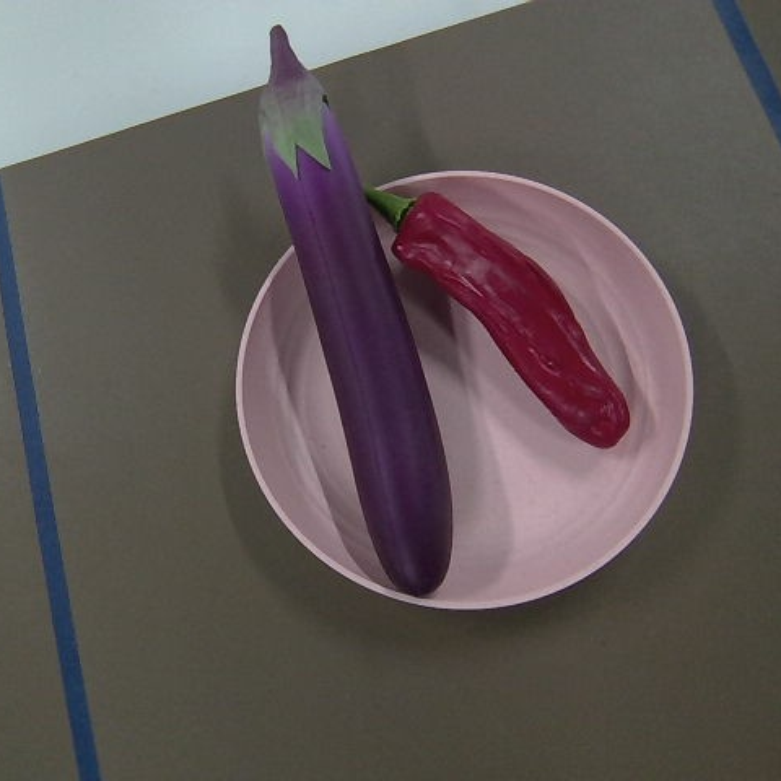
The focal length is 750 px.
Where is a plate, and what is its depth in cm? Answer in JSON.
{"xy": [547, 505], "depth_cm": 34.0}
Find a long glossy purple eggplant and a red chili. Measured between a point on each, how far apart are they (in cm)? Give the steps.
Long glossy purple eggplant: at (378, 378), depth ~ 32.0 cm
Red chili: at (508, 292), depth ~ 32.7 cm
Difference in the image plane ~ 6.8 cm
Depth difference = 32.7 - 32.0 = 0.7 cm
Distance = sqrt(difference in the image plane**2 + depth difference**2) = sqrt(6.8**2 + 0.7**2) = 6.8 cm
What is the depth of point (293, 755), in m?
0.336
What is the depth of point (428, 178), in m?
0.355
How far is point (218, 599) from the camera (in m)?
0.355
